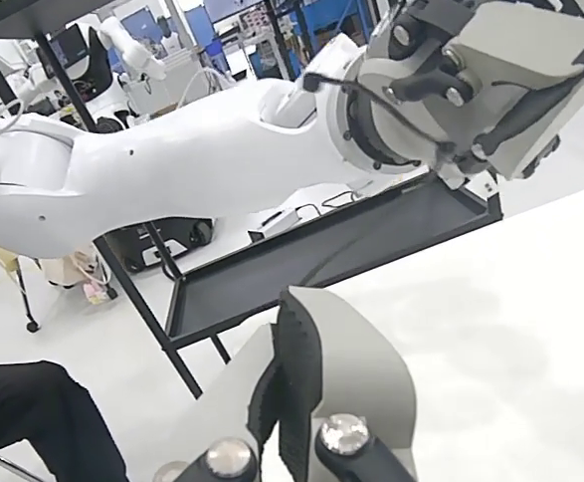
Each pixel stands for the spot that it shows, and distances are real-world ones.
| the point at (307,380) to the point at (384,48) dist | 17 centimetres |
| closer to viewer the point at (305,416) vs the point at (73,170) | The point at (305,416) |
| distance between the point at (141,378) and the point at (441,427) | 132 centimetres |
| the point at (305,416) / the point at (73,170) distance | 40 centimetres |
